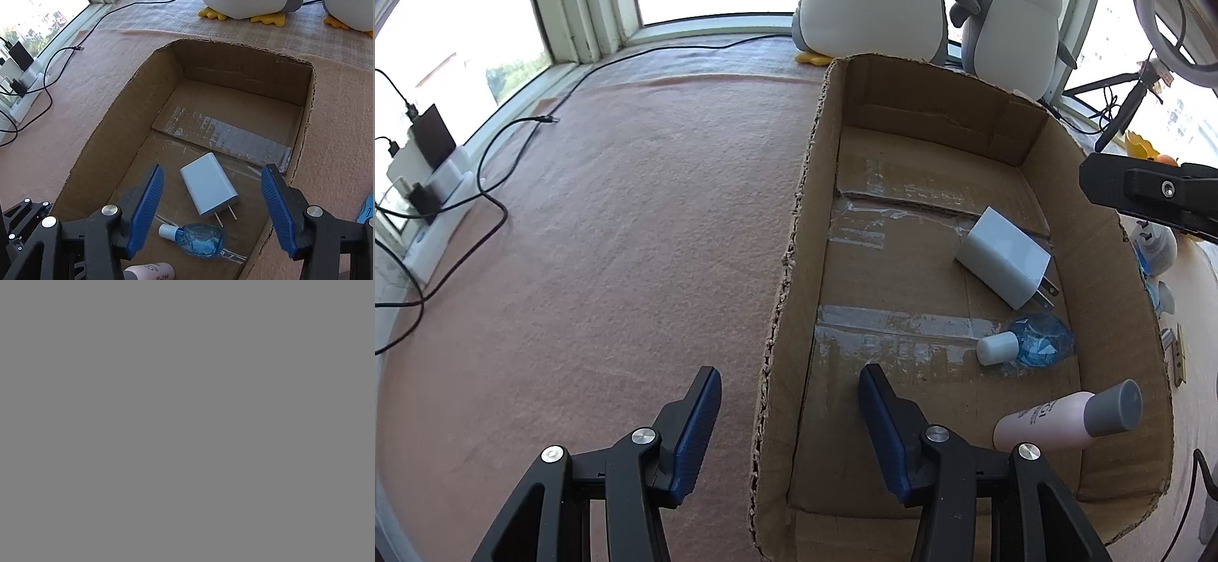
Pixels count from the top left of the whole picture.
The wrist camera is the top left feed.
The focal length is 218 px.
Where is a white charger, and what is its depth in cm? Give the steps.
Location: (208, 188)
Endpoints: (191, 199), (228, 177)
Span in the image = sqrt((228 - 191)^2 + (199 - 177)^2) = 43 px
Real span ≈ 3.5 cm
Distance from the camera = focal length * real span / span in the image = 218 * 3.5 / 43 = 17.7 cm
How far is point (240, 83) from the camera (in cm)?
23.7
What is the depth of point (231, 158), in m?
0.203
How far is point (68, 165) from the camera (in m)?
0.251
